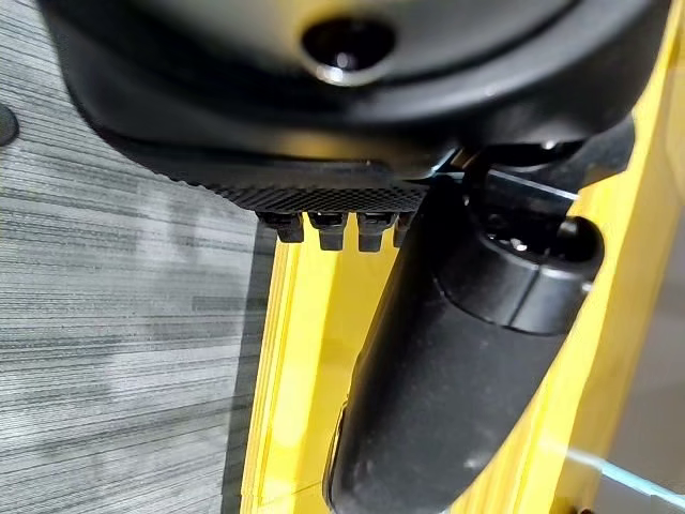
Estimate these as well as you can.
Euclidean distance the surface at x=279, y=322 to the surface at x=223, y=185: 46.1 centimetres
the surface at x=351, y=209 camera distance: 12.0 centimetres
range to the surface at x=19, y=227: 43.4 centimetres
